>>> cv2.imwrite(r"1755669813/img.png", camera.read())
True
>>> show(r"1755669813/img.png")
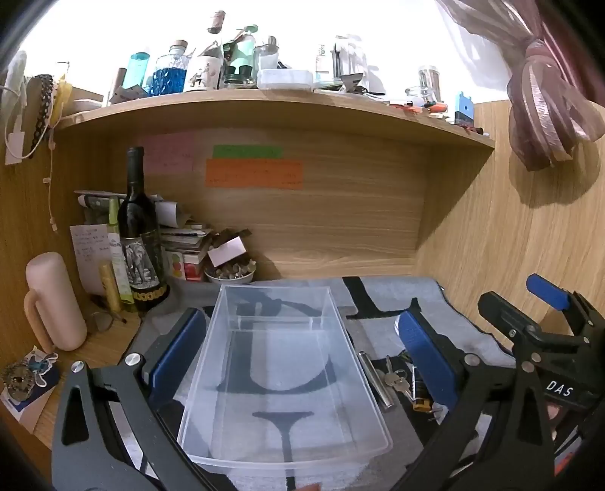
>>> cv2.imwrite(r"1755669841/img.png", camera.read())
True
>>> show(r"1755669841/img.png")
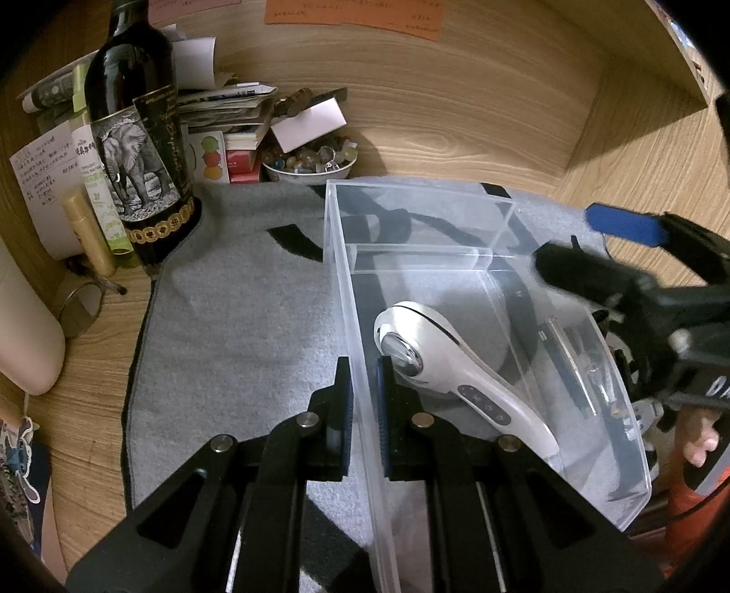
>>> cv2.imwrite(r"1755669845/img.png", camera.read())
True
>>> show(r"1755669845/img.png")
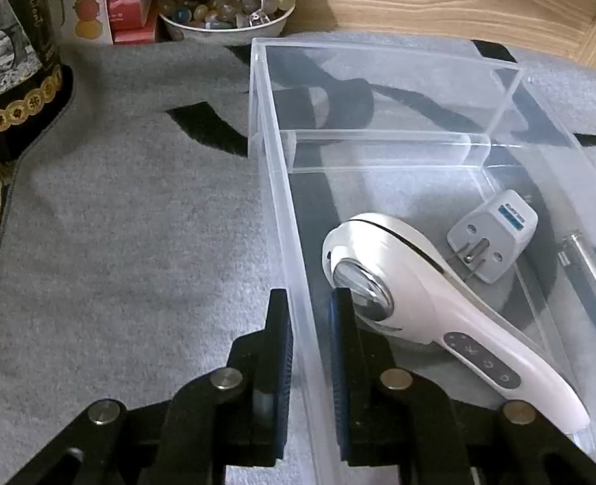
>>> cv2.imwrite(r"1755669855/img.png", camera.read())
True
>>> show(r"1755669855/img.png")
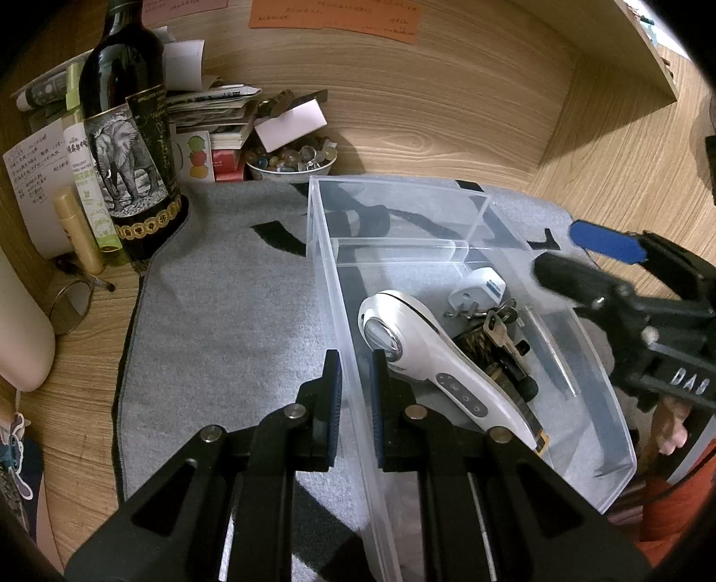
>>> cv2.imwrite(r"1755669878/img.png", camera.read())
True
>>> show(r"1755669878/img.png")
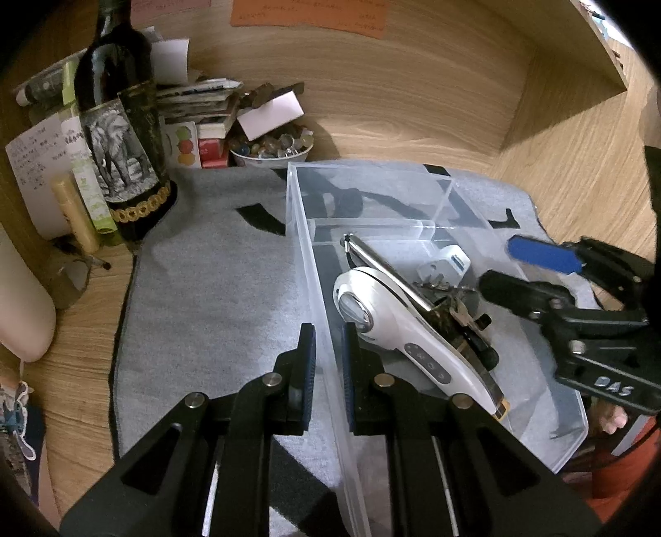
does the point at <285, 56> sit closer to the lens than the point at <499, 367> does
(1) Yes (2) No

2

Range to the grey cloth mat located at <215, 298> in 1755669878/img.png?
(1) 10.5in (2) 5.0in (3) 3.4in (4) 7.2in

4

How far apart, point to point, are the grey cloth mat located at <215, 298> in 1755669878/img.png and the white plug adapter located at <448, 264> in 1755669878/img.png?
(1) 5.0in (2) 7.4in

2

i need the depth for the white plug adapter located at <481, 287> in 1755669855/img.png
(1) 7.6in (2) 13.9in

1

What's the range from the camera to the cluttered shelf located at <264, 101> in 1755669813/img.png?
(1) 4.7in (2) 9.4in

2

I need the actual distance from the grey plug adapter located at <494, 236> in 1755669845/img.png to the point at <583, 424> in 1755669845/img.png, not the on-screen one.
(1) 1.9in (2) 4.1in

2

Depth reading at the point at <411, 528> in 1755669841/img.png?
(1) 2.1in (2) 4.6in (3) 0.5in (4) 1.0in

2

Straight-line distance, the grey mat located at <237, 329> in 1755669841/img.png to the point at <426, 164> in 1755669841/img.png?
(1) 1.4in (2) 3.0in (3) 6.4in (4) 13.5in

4

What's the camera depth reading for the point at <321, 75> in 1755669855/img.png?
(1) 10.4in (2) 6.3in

1

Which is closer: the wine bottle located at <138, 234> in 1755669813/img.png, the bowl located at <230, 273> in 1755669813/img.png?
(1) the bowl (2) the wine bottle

2

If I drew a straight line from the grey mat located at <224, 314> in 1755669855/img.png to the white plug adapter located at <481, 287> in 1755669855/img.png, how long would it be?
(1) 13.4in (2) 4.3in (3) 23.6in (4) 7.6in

4

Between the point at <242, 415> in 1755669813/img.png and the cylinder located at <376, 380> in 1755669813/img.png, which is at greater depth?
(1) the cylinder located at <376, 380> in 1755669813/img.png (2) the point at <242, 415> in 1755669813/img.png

1

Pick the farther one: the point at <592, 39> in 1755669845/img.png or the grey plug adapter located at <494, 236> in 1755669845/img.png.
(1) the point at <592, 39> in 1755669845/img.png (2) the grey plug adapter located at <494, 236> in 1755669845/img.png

1

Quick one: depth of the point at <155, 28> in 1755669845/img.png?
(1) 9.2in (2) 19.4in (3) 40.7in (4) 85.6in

1

